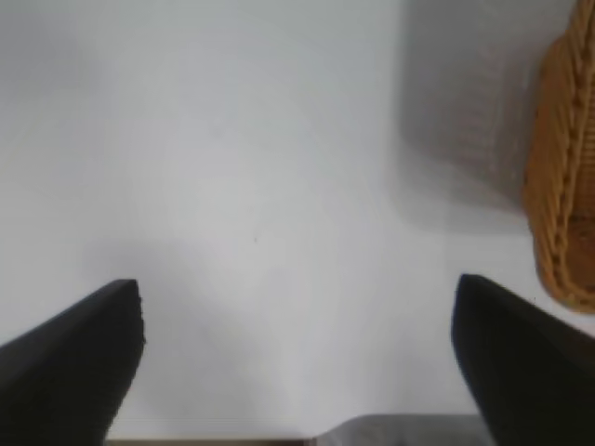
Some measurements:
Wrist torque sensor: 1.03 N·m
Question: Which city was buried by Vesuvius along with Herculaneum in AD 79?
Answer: Pompeii was buried by the eruption of Vesuvius in AD 79.

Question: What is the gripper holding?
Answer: Nothing

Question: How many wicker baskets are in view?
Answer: Just one

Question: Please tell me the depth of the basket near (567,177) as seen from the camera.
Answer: Approx. 26.1 cm.

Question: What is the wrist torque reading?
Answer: 1.03 N·m

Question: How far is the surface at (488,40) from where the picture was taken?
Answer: Approx. 31.5 cm.

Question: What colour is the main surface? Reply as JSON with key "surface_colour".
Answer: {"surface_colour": "white"}

